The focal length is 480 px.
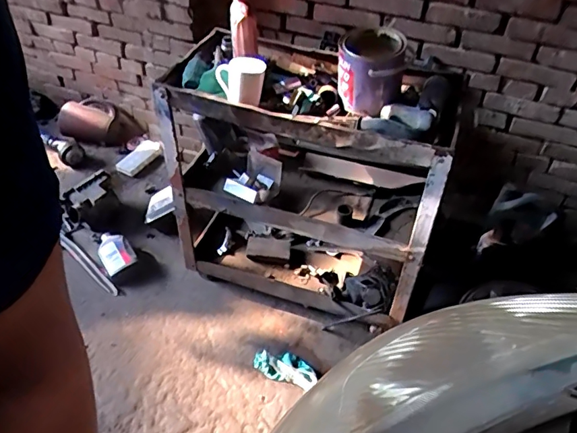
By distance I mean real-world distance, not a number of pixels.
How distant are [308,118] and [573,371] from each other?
85.3cm

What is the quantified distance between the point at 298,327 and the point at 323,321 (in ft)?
0.275

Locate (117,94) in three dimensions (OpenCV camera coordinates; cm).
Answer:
(-76.9, -55.1, 218.4)

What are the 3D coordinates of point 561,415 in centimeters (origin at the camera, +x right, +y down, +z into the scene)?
(19.1, 13.9, 34.0)

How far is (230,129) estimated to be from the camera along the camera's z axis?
1.555m

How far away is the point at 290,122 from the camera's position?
1.117 m

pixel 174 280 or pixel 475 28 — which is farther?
pixel 174 280

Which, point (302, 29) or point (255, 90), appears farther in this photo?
point (302, 29)

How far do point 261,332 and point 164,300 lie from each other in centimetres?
36.4

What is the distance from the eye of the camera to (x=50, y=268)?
0.310 meters

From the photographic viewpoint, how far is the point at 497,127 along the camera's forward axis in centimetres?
166.6

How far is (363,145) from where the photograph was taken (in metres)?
1.097

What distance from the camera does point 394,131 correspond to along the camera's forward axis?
1.103 metres

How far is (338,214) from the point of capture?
53.79 inches

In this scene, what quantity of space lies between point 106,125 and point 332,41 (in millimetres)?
1192

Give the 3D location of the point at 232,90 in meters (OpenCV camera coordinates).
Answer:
(-0.132, -0.300, 1.152)

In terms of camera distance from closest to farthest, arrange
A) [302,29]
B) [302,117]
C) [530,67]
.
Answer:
[302,117]
[530,67]
[302,29]

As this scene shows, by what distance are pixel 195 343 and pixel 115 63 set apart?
1.251 metres

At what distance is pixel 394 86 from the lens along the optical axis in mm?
1175

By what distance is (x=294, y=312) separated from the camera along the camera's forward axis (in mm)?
1648

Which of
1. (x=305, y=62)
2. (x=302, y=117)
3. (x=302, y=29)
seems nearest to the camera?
(x=302, y=117)

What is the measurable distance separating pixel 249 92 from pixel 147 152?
3.895 ft
